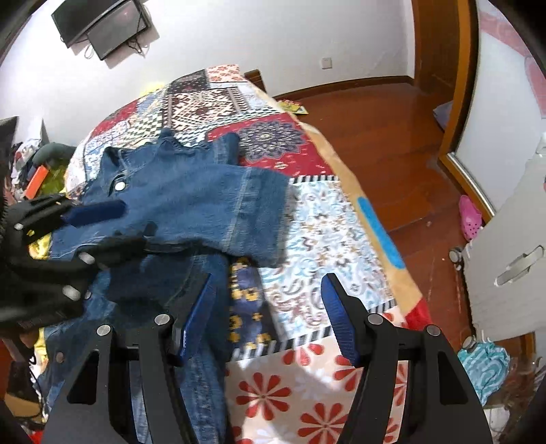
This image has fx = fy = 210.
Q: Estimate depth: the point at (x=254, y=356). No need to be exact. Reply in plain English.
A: Somewhere near 14 cm.
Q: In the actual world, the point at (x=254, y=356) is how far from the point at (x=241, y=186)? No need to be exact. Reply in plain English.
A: Roughly 15 cm in a straight line.
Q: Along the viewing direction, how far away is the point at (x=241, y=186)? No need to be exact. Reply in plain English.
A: 21 cm or so.
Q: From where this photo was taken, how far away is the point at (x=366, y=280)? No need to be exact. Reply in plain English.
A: About 17 cm.
